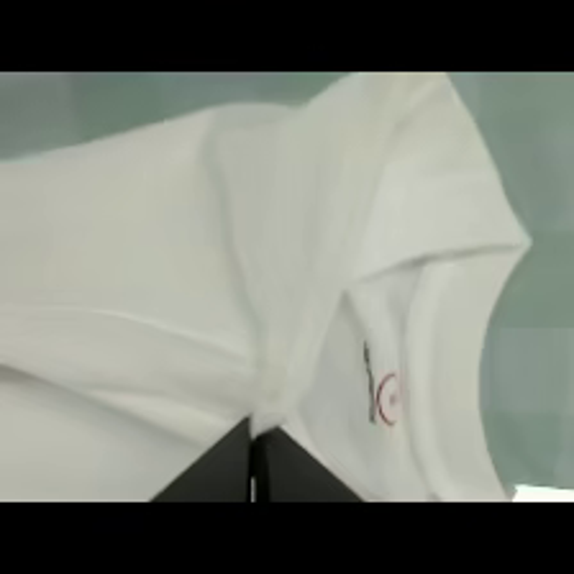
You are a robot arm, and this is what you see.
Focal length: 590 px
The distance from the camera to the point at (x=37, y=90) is 25.2 cm.
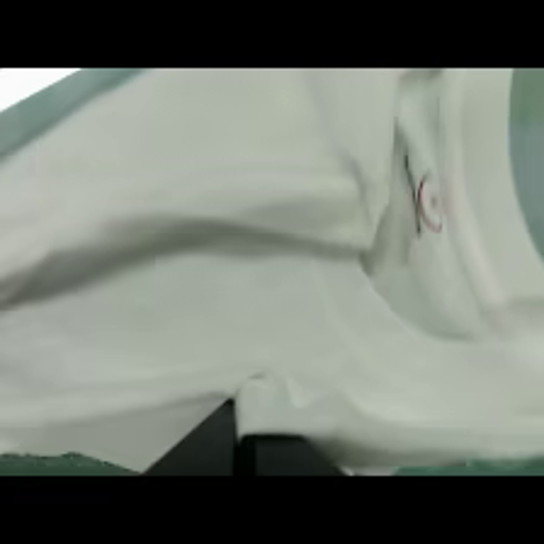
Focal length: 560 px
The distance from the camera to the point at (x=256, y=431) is 16.1 cm.
